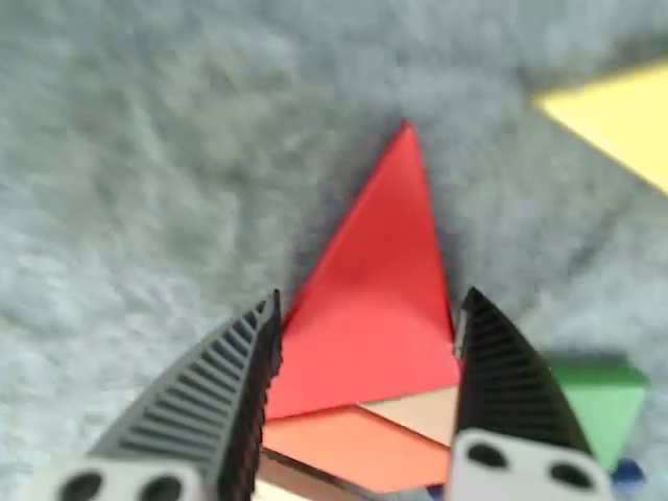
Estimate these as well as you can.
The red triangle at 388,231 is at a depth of 0.11 meters.
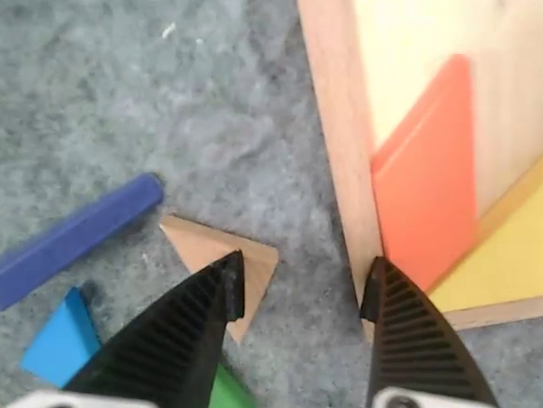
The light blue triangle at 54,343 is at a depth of 0.13 meters.
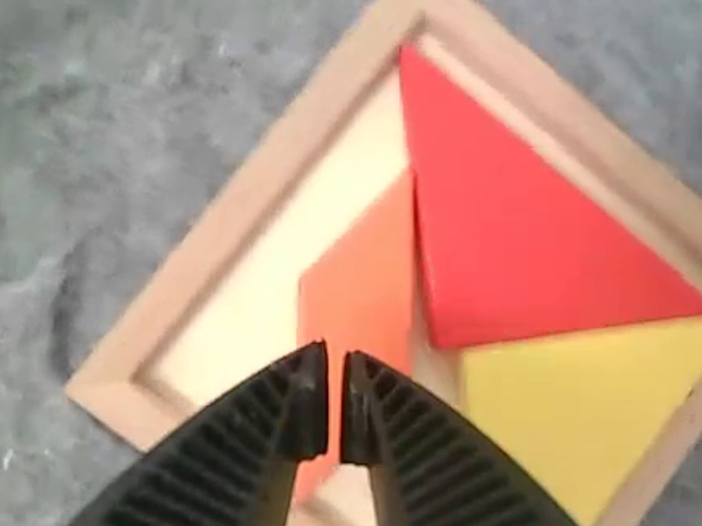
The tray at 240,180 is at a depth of 0.16 meters.
